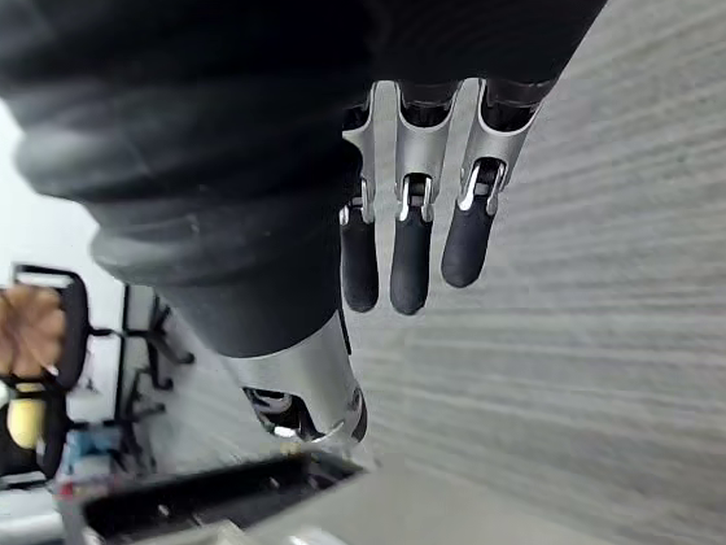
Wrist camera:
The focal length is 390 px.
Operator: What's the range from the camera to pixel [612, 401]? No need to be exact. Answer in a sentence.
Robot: That's 57 centimeters.
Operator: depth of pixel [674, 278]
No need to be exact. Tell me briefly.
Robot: About 54 centimeters from the camera.
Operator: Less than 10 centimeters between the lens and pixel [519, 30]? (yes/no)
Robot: Yes
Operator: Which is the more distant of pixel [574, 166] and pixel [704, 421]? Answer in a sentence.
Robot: Pixel [574, 166] is deeper.
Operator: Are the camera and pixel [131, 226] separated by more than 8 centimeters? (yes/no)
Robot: No
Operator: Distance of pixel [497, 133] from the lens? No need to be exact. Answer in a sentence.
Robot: Pixel [497, 133] sits about 12 centimeters away.
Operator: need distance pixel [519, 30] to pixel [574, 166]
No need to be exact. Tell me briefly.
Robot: Looks like 68 centimeters.
